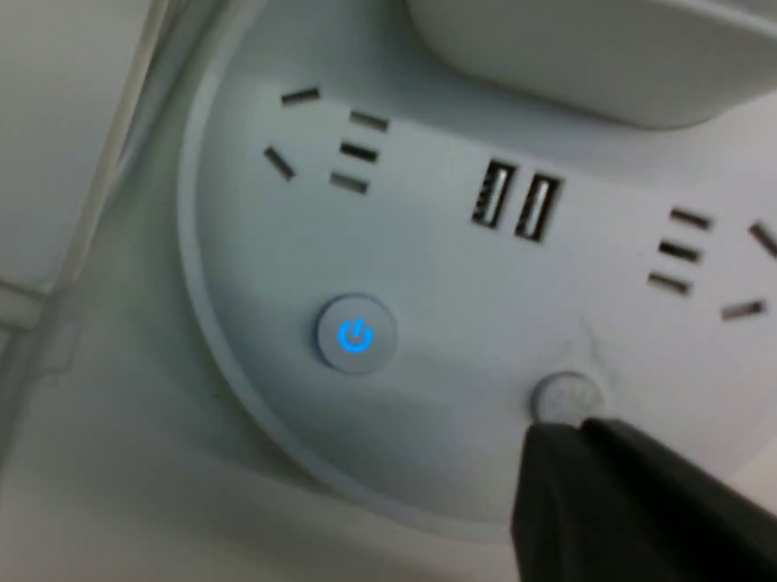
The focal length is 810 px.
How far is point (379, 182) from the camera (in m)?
0.16
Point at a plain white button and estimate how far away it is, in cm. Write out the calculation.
Location: (566, 397)
Edges: (531, 398), (604, 398)
Span in the image = 604 − 531 = 73 px
Physical span ≈ 1.4 cm
Depth = focal length × physical span ÷ span in the image = 810 × 1.4 ÷ 73 = 15.5 cm
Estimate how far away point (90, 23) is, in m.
0.15
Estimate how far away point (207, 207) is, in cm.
16.3
